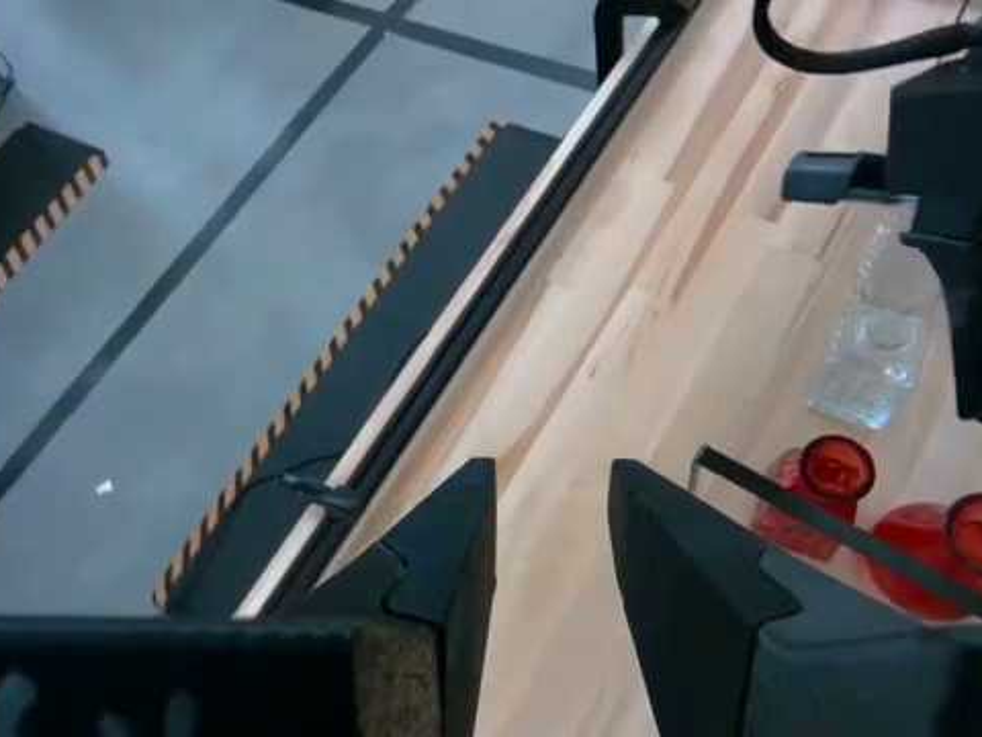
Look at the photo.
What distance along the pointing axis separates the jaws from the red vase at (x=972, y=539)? Roughly 184 millimetres ahead of the tips.
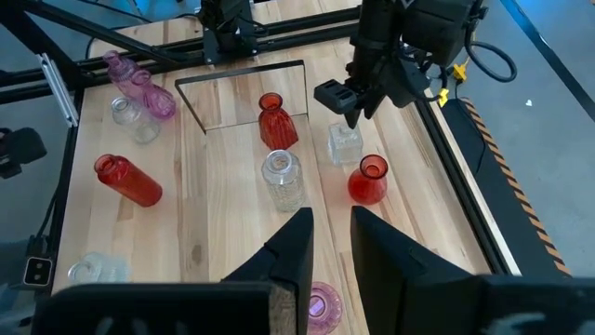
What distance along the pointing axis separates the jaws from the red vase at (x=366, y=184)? Roughly 346 millimetres ahead of the tips.
